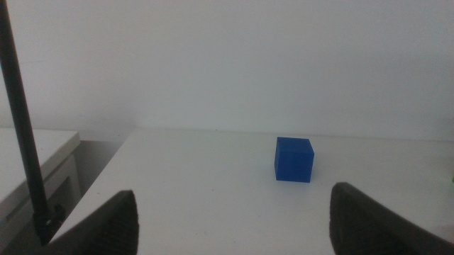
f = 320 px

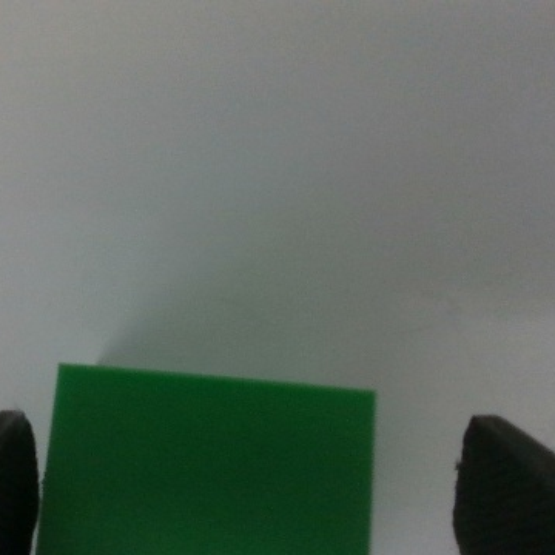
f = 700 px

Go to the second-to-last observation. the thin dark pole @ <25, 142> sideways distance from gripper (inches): left by 10.9
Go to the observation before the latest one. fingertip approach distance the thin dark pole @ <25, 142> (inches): 11.9
